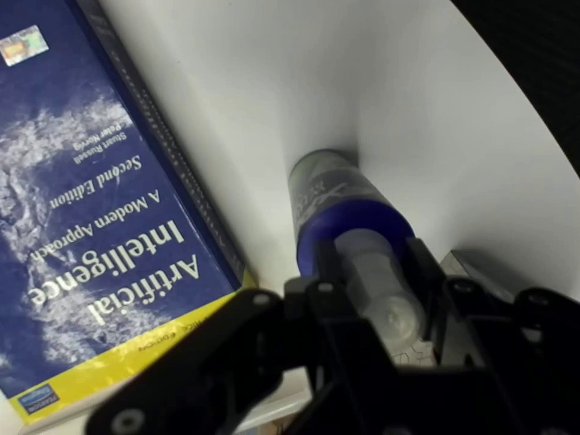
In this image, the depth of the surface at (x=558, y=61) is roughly 42.5 inches.
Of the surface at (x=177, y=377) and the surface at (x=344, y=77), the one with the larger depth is the surface at (x=344, y=77).
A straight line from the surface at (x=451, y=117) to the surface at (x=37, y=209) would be 10.9 inches long.
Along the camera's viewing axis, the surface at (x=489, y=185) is 12.8 inches out.
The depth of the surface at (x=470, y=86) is 12.0 inches.
